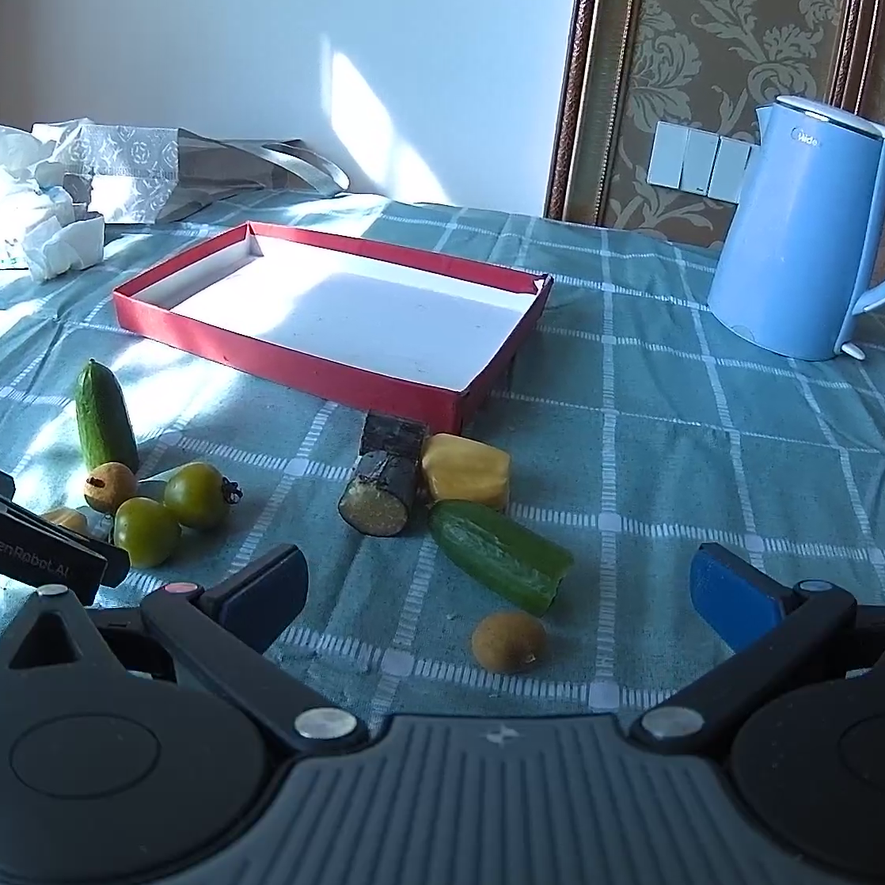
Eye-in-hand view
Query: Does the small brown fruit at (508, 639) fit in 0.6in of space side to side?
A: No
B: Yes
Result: A
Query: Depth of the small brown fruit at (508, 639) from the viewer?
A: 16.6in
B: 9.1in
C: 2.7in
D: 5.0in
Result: B
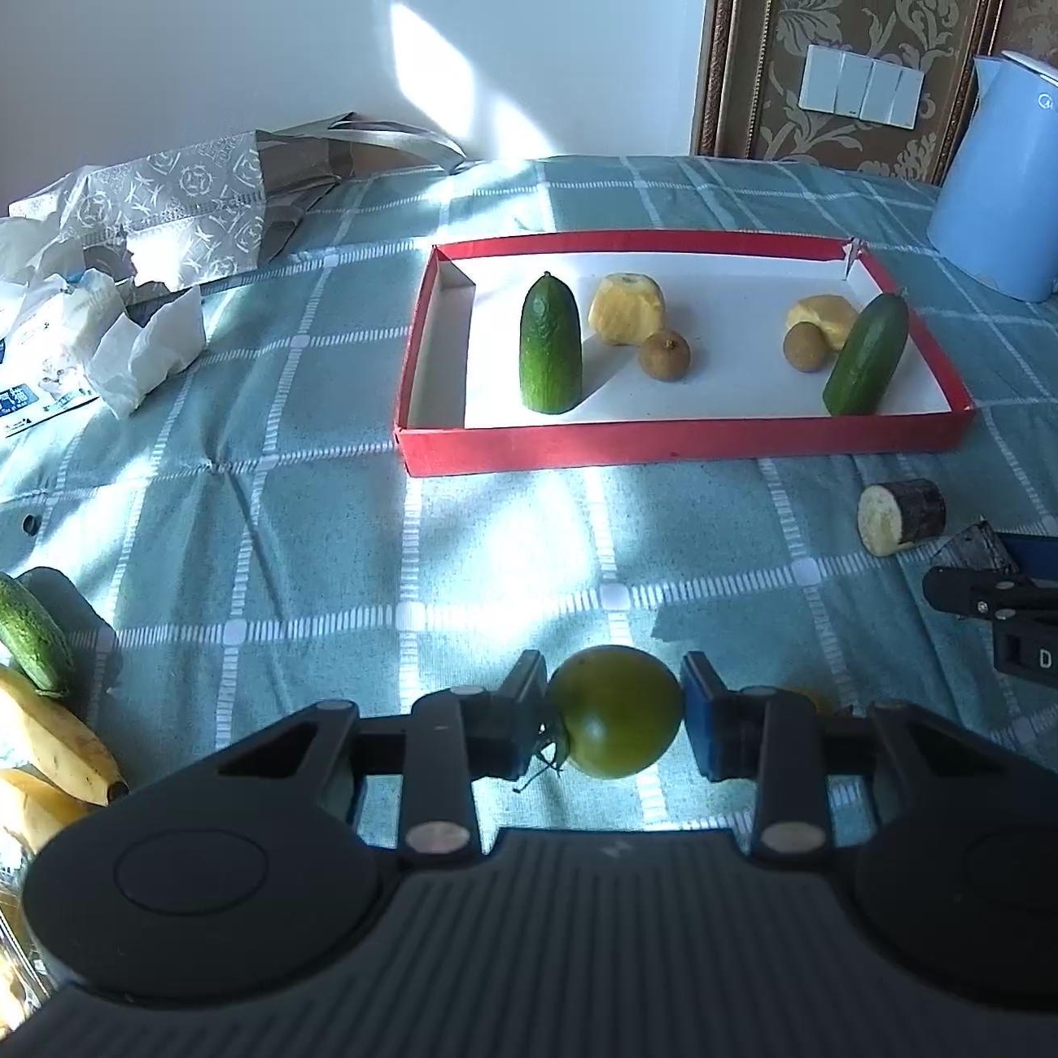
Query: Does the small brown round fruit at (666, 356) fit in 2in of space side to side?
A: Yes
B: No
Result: A
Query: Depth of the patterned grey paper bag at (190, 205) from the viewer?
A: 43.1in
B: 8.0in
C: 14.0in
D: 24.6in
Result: C
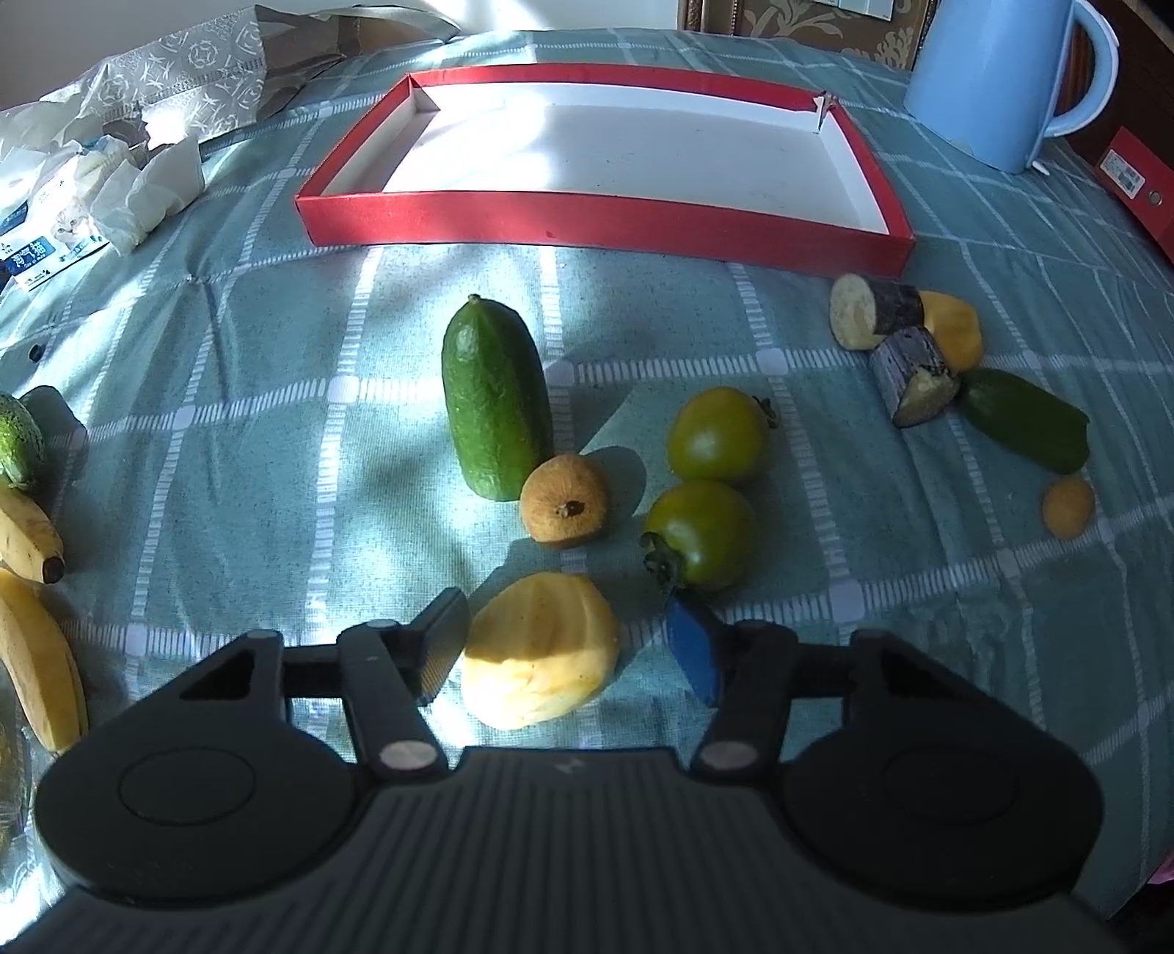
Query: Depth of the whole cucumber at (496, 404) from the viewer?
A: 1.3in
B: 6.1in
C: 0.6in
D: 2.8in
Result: B
